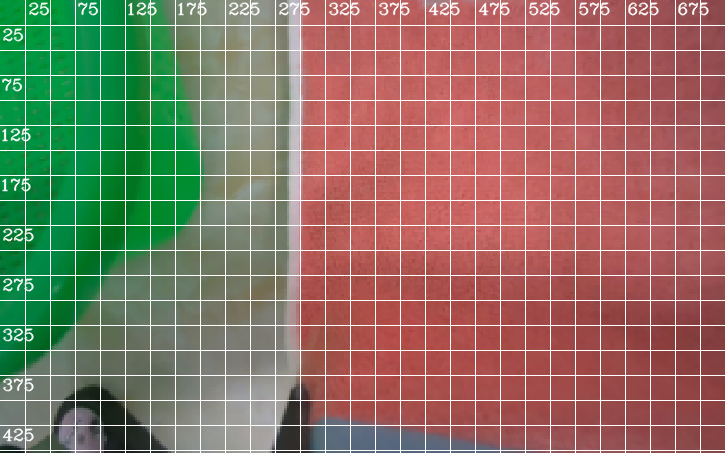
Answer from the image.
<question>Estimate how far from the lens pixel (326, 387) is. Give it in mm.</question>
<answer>90</answer>
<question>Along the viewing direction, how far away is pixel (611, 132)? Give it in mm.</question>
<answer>134</answer>
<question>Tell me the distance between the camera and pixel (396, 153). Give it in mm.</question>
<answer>136</answer>
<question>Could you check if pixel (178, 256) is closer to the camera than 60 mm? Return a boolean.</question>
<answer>False</answer>
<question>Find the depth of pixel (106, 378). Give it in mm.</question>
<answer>155</answer>
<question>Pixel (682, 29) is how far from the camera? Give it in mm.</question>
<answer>135</answer>
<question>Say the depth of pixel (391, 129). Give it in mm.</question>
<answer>137</answer>
